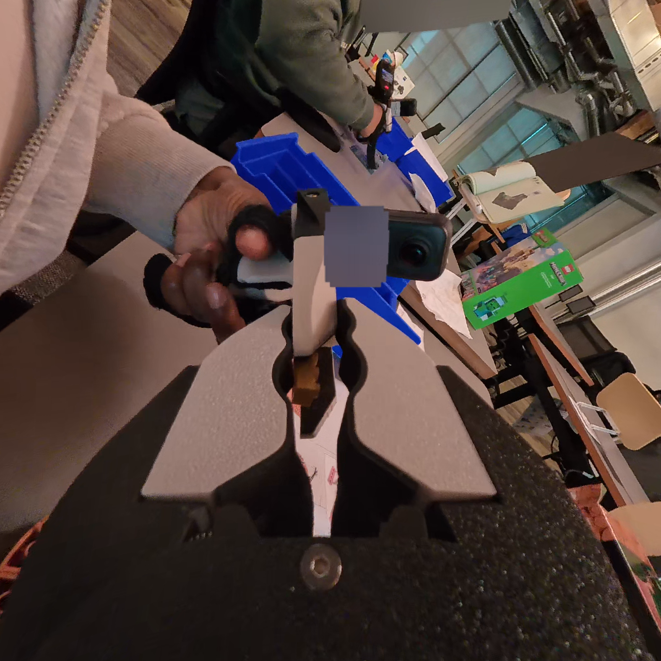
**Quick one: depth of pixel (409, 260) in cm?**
The camera is 23.5 centimetres from pixel (409, 260).

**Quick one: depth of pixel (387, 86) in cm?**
The camera is 92.9 centimetres from pixel (387, 86).

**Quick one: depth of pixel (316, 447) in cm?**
The camera is 33.8 centimetres from pixel (316, 447).

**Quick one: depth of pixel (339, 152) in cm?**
The camera is 87.9 centimetres from pixel (339, 152).

